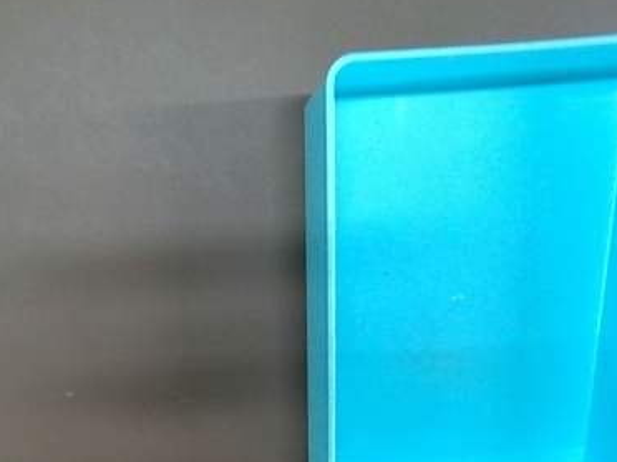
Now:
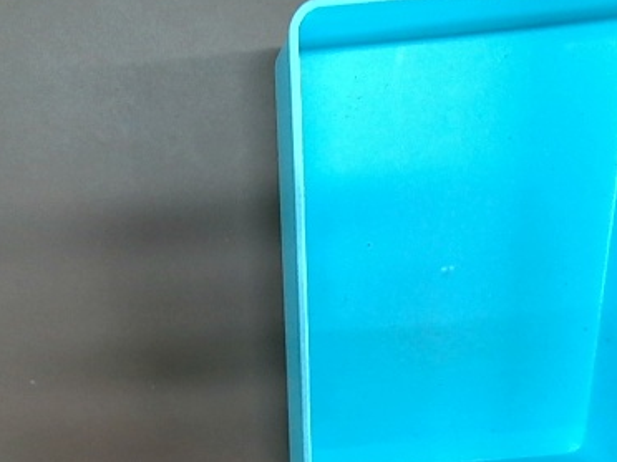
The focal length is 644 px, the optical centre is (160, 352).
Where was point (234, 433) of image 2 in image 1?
[257, 448]
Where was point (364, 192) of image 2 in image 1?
[382, 226]
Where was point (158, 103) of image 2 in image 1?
[197, 141]
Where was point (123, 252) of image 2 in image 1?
[160, 275]
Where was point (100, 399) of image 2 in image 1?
[132, 413]
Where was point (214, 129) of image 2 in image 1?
[248, 166]
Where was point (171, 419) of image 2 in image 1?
[198, 434]
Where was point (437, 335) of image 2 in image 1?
[447, 359]
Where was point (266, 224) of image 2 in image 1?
[292, 253]
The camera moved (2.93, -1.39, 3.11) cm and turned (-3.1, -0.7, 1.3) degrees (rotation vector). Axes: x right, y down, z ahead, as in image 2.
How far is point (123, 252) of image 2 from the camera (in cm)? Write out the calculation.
Same point in image 1: (160, 275)
Lens distortion: small
Corrected for the turn = (160, 275) rotated by (3.1, 0.7, -1.3) degrees = (166, 239)
Shift in x = 166 - 123 = 43 px
Pixels from centre = 166 - 160 = 6 px
Depth = (focal length × move right - pixels from centre × move ahead) / shift = (644 × 2.93 - 6 × 3.11) / 43 = (1886.92 - 18.66) / 43 = 1868.26 / 43 = 43.4 cm
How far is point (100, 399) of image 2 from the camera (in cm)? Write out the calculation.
Same point in image 1: (132, 413)
Lens distortion: small
Corrected for the turn = (132, 413) rotated by (3.1, 0.7, -1.3) degrees = (141, 378)
Shift in x = 141 - 100 = 41 px
Pixels from centre = 141 - 160 = -19 px
Depth = (focal length × move right - pixels from centre × move ahead) / shift = (644 × 2.93 - (-19) × 3.11) / 41 = (1886.92 - (-59.09)) / 41 = 1946.01 / 41 = 47.5 cm
